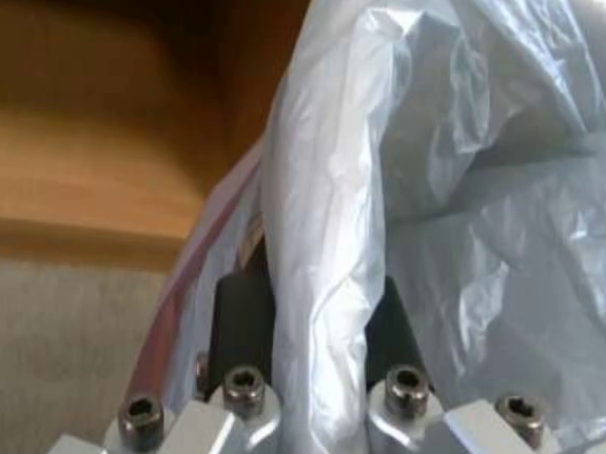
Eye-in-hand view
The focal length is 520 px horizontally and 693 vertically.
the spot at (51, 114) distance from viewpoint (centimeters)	42.5
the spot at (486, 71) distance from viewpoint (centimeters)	14.5
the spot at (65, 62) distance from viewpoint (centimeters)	45.8
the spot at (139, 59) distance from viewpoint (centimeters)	50.3
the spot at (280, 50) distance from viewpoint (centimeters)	42.3
